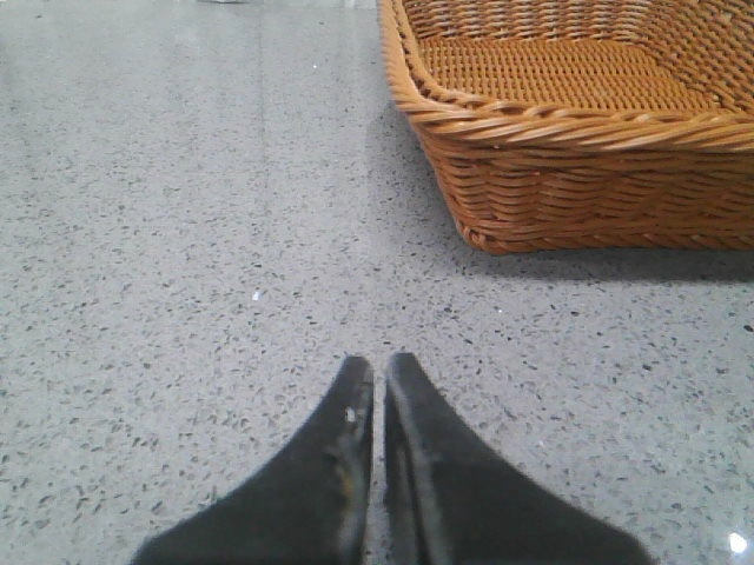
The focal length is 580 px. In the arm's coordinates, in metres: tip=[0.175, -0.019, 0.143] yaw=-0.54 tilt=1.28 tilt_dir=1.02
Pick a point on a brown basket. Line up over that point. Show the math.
Brown basket: at (577, 123)
Going straight down, the gripper lands at: (363, 529)
Offset right in the picture ≈ 0.059 m
Offset up in the picture ≈ 0.094 m
Picture right, in the arm's axes = (cos(yaw), sin(yaw)) = (cos(-0.54), sin(-0.54)) = (0.858, -0.514)
Picture up, in the arm's axes = (-sin(yaw), cos(yaw)) = (0.514, 0.858)
Move = offset right · picture right + offset up · picture up = 0.059 · (0.858, -0.514) + 0.094 · (0.514, 0.858) = (0.099, 0.050) m
Goal = tip + move = (0.175, -0.019) + (0.099, 0.050) = (0.274, 0.031) m
Distance to move = √(0.099² + 0.050²) = 0.111 m
Lined up already (within 0.02 m)? 0.111 ≥ 0.02, so no
